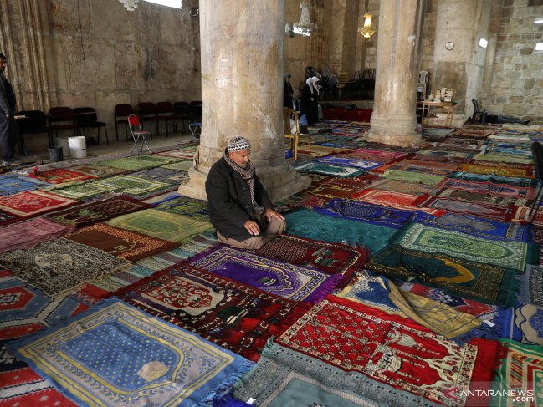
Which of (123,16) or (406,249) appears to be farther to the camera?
(123,16)

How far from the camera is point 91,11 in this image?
8647 mm

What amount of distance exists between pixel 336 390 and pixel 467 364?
2.46ft

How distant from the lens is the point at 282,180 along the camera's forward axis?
206 inches

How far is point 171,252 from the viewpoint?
360cm

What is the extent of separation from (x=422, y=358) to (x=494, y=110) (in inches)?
631

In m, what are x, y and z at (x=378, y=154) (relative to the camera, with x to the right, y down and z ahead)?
(2.21, -1.02, 8.34)

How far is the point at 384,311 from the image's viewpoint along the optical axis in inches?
106

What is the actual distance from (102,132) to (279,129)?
230 inches

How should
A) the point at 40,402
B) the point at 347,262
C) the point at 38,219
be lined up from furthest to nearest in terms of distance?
1. the point at 38,219
2. the point at 347,262
3. the point at 40,402

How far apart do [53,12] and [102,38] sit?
3.57ft

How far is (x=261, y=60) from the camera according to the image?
473cm

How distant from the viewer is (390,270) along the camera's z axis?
3.29 meters

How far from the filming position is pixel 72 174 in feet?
20.8

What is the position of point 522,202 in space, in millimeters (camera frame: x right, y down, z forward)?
(3196, -10, 5126)

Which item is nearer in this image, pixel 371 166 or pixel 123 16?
pixel 371 166

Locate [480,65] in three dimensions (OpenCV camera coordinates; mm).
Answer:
(7430, -4901, 14323)

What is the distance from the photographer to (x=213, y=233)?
13.1 feet

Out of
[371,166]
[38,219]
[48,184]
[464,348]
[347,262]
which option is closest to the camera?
[464,348]

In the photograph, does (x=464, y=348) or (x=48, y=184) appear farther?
(x=48, y=184)

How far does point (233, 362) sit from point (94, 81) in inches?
332

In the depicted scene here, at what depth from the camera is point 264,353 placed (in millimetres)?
2264

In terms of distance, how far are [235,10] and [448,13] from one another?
1023 cm
